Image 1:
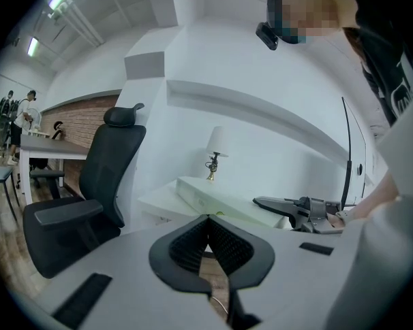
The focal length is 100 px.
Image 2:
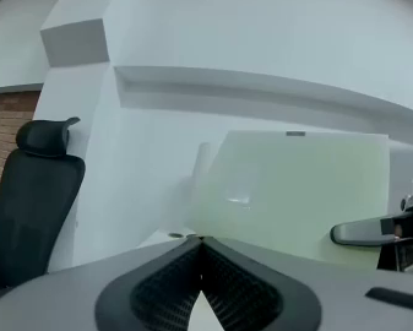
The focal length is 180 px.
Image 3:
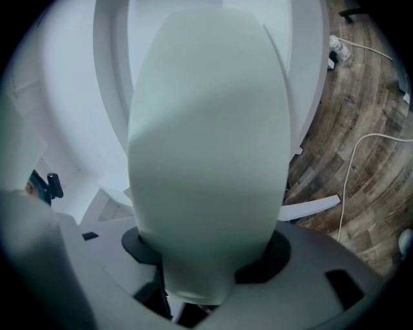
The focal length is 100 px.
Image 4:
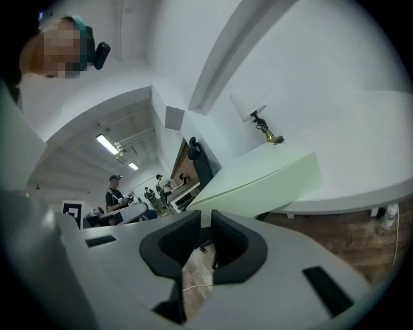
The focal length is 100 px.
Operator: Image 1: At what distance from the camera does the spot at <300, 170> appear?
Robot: 82.5 cm.
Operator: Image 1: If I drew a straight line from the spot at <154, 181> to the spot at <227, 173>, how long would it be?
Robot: 60.9 cm.
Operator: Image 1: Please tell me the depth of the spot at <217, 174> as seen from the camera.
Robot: 81.3 cm.
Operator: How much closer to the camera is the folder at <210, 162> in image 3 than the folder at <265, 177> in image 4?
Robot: 7.6 cm.
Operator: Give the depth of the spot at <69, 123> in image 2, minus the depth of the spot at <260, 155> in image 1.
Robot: -27.2 cm.
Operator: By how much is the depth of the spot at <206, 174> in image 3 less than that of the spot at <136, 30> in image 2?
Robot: 70.8 cm.
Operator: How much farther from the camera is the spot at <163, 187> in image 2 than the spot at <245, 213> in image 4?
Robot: 69.8 cm.
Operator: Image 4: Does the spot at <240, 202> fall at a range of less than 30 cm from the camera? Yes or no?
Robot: Yes.
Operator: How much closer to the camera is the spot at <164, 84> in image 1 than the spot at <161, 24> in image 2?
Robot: 10.8 cm.
